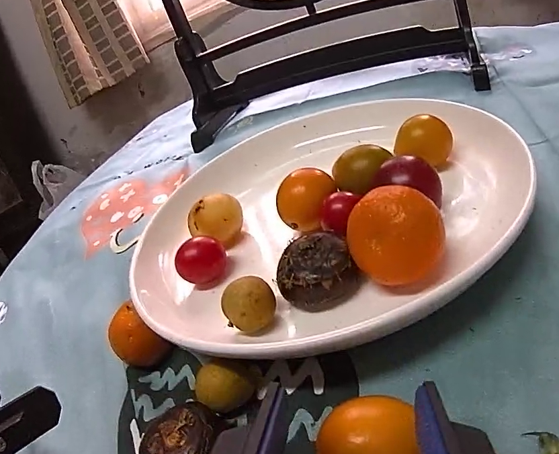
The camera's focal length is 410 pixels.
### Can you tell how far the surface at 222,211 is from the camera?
26.5 centimetres

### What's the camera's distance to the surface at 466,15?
37.9 centimetres

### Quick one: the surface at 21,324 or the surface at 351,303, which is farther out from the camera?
the surface at 21,324

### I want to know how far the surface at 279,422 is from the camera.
10.0 centimetres

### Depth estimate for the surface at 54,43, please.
108.2 centimetres

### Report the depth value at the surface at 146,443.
15.8 centimetres

